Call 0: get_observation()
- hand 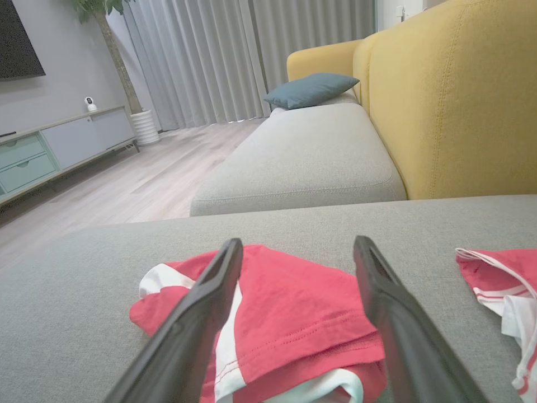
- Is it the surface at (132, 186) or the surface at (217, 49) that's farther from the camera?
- The surface at (217, 49)
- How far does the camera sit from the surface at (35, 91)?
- 2.58 meters
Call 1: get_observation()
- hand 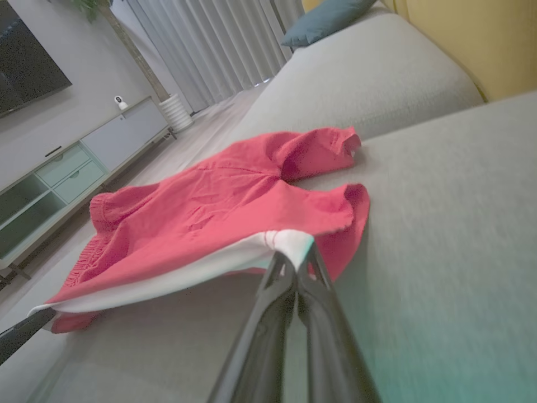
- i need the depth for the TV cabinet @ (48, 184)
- 2.04 meters
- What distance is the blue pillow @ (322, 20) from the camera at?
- 1.39 meters
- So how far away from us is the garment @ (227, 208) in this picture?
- 0.26 meters
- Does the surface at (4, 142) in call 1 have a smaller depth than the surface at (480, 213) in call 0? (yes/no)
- No
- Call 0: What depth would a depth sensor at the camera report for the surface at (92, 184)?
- 2.41 meters
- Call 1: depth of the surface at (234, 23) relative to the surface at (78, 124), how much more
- 0.73 meters
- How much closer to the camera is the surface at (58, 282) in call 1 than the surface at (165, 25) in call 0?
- 3.24 meters
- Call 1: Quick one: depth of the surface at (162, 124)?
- 3.13 meters
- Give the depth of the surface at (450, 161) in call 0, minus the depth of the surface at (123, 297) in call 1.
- 0.31 meters
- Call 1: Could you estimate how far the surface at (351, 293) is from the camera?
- 0.15 meters
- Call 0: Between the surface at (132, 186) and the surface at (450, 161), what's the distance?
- 2.12 meters
